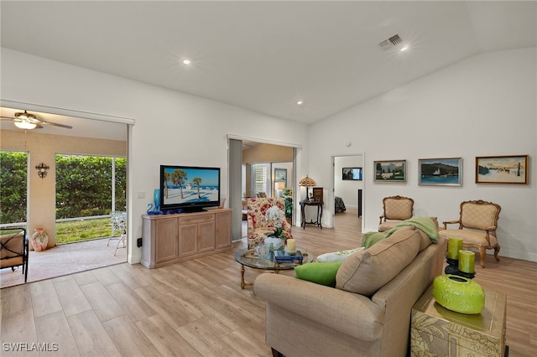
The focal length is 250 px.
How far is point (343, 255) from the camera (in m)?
2.008
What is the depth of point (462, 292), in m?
1.636
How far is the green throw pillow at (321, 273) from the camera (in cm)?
176.5
